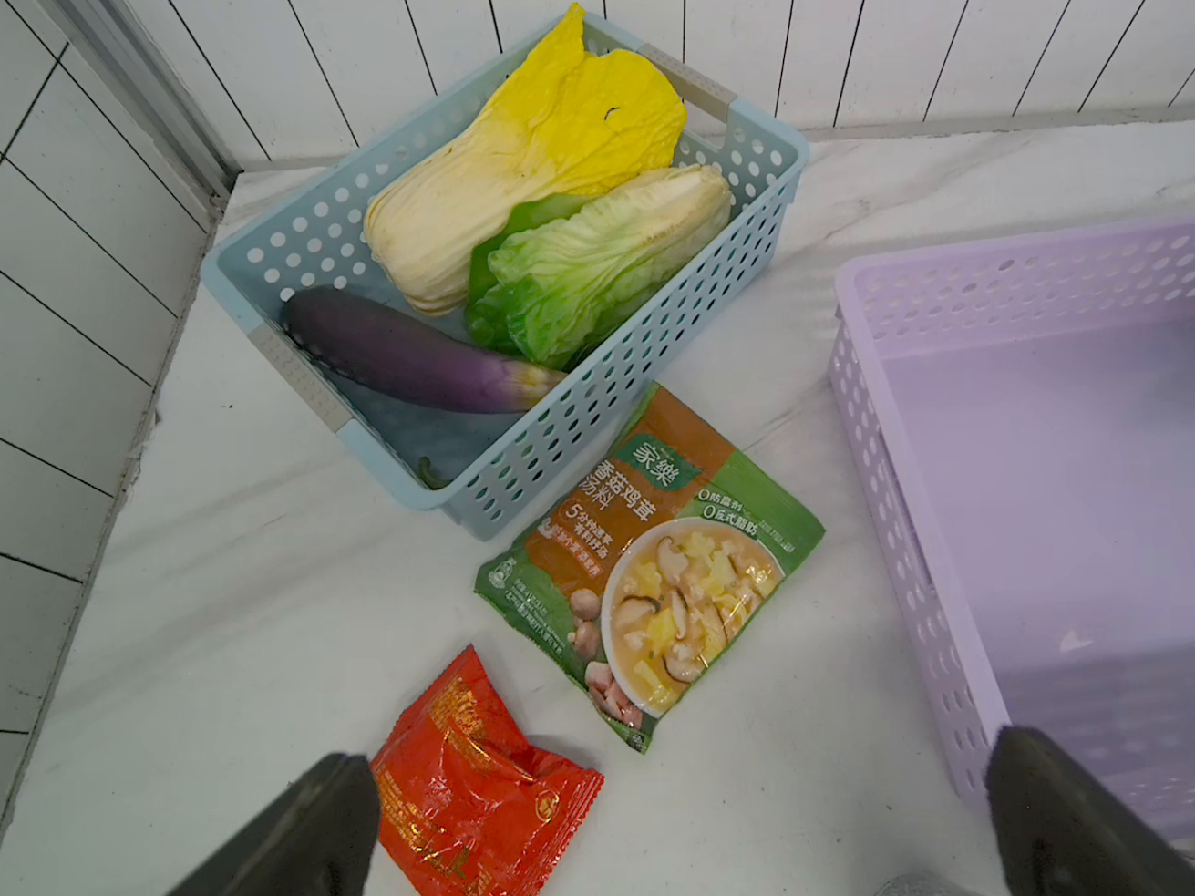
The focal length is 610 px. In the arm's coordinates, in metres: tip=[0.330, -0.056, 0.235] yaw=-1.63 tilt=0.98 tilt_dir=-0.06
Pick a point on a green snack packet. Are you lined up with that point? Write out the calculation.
Green snack packet: pixel (643, 572)
Where the gripper would land if lowered vertically: (644, 784)
Gap right in the picture ≈ 0.000 m
Gap up in the picture ≈ 0.092 m
Picture right, in the arm's axes = (cos(yaw), sin(yaw)) = (cos(-1.63), sin(-1.63)) = (-0.059, -0.998)
Picture up, in the arm's axes = (-sin(yaw), cos(yaw)) = (0.998, -0.059)
Move = gap right · picture right + gap up · picture up = 0.000 · (-0.059, -0.998) + 0.092 · (0.998, -0.059) = (0.092, -0.005) m
Target = tip + move = (0.330, -0.056) + (0.092, -0.005) = (0.422, -0.061) m
Length of the move = √(0.092² + (-0.005)²) = 0.092 m
Lined up (within 0.02 m)? 0.092 ≥ 0.02, so no
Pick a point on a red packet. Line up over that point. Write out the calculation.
Red packet: pixel (485, 804)
Where the gripper would land if lowered vertically: (644, 784)
Gap right in the picture ≈ -0.071 m
Gap up in the picture ≈ -0.007 m
Picture right, in the arm's axes = (cos(yaw), sin(yaw)) = (cos(-1.63), sin(-1.63)) = (-0.059, -0.998)
Picture up, in the arm's axes = (-sin(yaw), cos(yaw)) = (0.998, -0.059)
Move = gap right · picture right + gap up · picture up = -0.071 · (-0.059, -0.998) + (-0.007) · (0.998, -0.059) = (-0.003, 0.071) m
Target = tip + move = (0.330, -0.056) + (-0.003, 0.071) = (0.327, 0.015) m
Length of the move = √((-0.003)² + 0.071²) = 0.071 m
Already lined up (within 0.02 m)? 0.071 ≥ 0.02, so no
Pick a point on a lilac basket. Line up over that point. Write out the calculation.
Lilac basket: pixel (1190, 572)
Where the gripper would land if lowered vertically: (644, 784)
Gap right in the picture ≈ 0.290 m
Gap up in the picture ≈ 0.092 m
Picture right, in the arm's axes = (cos(yaw), sin(yaw)) = (cos(-1.63), sin(-1.63)) = (-0.059, -0.998)
Picture up, in the arm's axes = (-sin(yaw), cos(yaw)) = (0.998, -0.059)
Move = gap right · picture right + gap up · picture up = 0.290 · (-0.059, -0.998) + 0.092 · (0.998, -0.059) = (0.075, -0.295) m
Target = tip + move = (0.330, -0.056) + (0.075, -0.295) = (0.405, -0.351) m
Length of the move = √(0.075² + (-0.295)²) = 0.304 m
Already lined up (within 0.02 m)? 0.304 ≥ 0.02, so no
